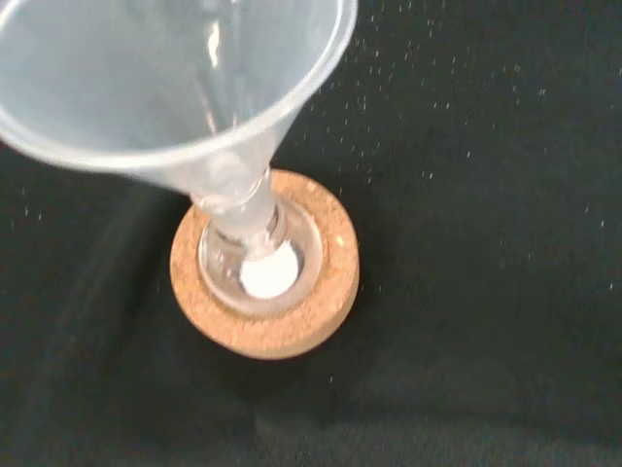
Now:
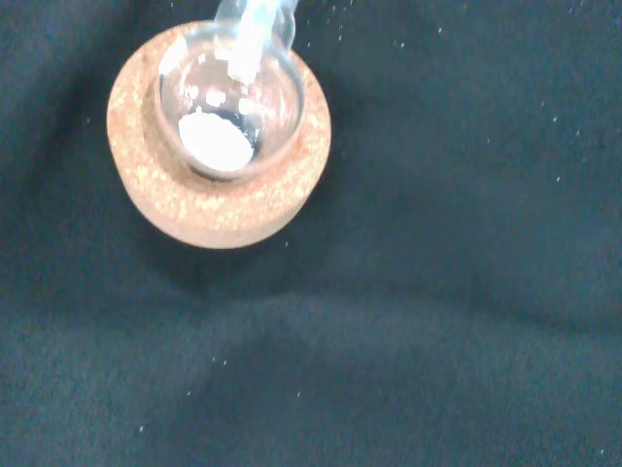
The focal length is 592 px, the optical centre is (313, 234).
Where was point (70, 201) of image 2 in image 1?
[159, 330]
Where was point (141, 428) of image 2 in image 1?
out of view
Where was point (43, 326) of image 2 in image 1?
[147, 439]
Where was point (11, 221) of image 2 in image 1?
[117, 352]
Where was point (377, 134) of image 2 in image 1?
[416, 228]
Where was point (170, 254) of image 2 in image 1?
[241, 365]
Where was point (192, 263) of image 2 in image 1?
[260, 371]
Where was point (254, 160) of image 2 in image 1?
[286, 287]
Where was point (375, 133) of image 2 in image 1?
[414, 228]
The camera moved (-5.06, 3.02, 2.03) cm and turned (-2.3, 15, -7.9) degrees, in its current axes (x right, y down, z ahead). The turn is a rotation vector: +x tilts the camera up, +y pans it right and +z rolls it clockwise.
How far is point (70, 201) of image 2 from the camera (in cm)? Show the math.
In image 1: (159, 330)
Lens distortion: small
With the camera's turn undone = (159, 330) rotated by (2.3, -15, 7.9) degrees = (-33, 279)
Disparity in x = -33 - 70 = -103 px
Pixels from centre = -33 - 313 = -346 px
Depth = (focal length × move right - pixels from centre × move ahead) / disparity = (592 × (-5.06) - (-346) × 2.03) / (-103) = (-2995.52 - (-702.38)) / (-103) = -2293.14 / (-103) = 22.3 cm
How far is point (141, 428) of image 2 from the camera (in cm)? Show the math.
In image 1: out of view, so can't triangulate
Depth by eye ≈ 20.6 cm
